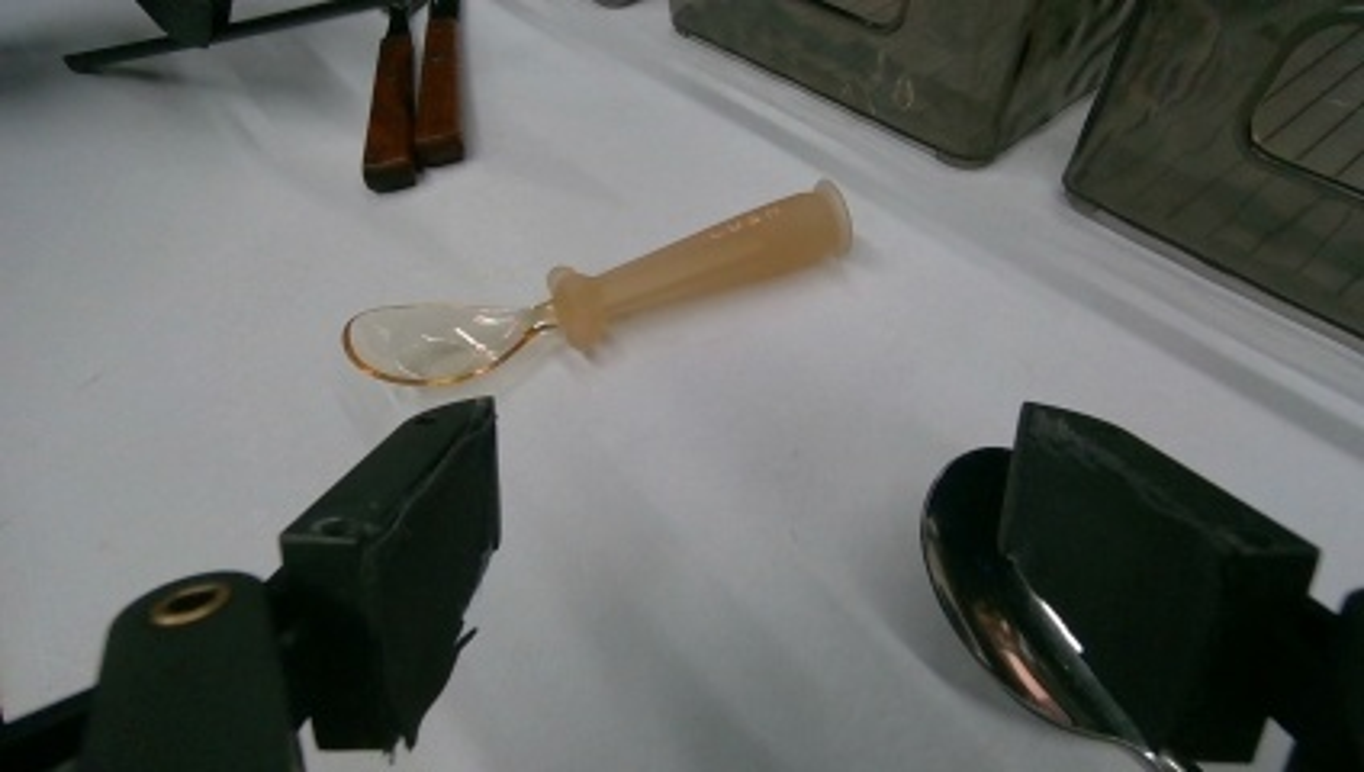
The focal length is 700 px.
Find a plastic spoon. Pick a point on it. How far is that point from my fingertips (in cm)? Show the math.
Where the fingertips would meet: pixel (736, 427), depth ~ 11.2 cm
Plastic spoon: pixel (429, 345), depth ~ 18.4 cm
Ahead = object depth - fingertip depth = 18.4 - 11.2 = 7.2 cm
Right of the fingertips ~ -7.5 cm
Down from the fingertips ~ -1.7 cm
Distance = sqrt(ahead**2 + right**2 + down**2) = sqrt(7.2**2 + (-7.5)**2 + (-1.7)**2) = 10.5 cm
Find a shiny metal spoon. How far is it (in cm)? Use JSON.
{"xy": [1014, 635], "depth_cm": 11.0}
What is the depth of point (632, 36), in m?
0.28
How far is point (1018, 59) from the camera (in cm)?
18.8
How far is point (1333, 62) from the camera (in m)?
0.14
